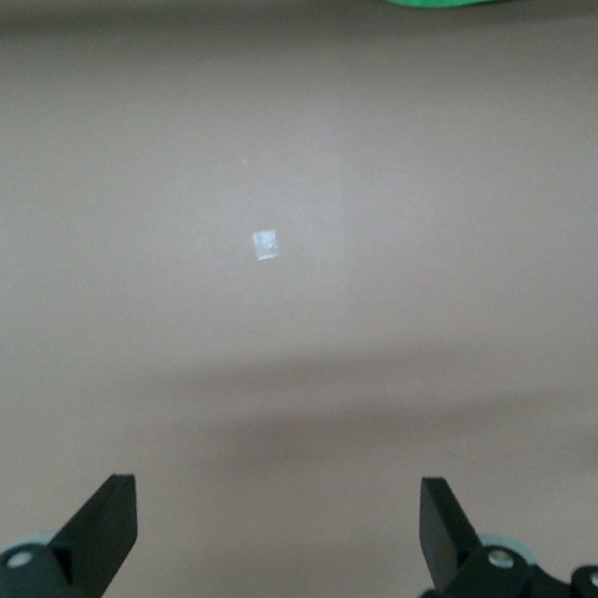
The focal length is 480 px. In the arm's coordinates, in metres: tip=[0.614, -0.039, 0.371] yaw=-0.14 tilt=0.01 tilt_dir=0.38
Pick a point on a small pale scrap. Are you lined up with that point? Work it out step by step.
Small pale scrap: at (265, 243)
Going straight down, the gripper lands at: (298, 332)
Offset right in the image ≈ -0.033 m
Offset up in the image ≈ 0.099 m
Image right, in the arm's axes = (cos(yaw), sin(yaw)) = (cos(-0.14), sin(-0.14)) = (0.990, -0.140)
Image up, in the arm's axes = (-sin(yaw), cos(yaw)) = (0.140, 0.990)
Move = offset right · image right + offset up · image up = -0.033 · (0.990, -0.140) + 0.099 · (0.140, 0.990) = (-0.019, 0.103) m
Goal = tip + move = (0.614, -0.039) + (-0.019, 0.103) = (0.595, 0.064) m
Length of the move = √((-0.019)² + 0.103²) = 0.105 m
Lined up (within 0.02 m)? 0.105 ≥ 0.02, so no
